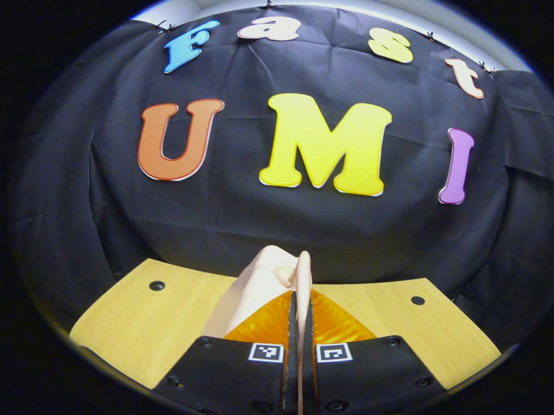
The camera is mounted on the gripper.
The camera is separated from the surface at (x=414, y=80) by 15 inches.
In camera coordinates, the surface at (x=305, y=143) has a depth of 18 inches.
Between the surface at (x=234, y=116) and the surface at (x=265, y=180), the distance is 9 inches.
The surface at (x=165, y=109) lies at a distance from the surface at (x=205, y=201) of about 14 inches.
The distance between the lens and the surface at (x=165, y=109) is 18 inches.
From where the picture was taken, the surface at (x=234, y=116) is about 18 inches away.
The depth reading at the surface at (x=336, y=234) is 20 inches.
